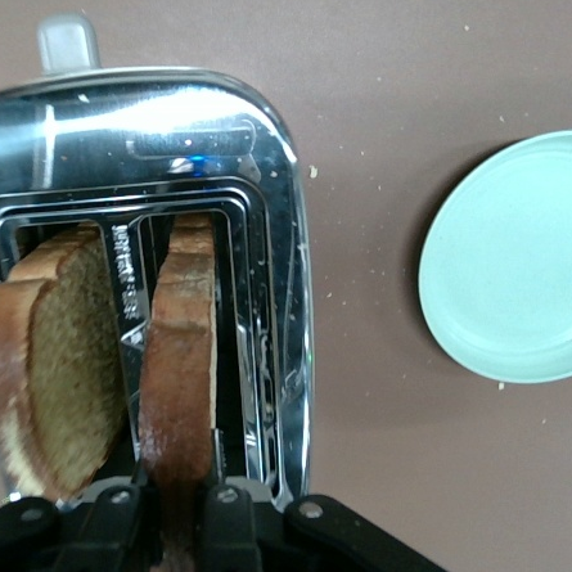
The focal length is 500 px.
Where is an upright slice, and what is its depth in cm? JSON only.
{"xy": [183, 355], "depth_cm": 12.7}
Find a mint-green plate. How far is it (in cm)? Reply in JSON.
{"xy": [532, 257], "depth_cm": 39.0}
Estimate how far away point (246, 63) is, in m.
0.351
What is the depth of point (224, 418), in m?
0.232
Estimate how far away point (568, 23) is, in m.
0.347
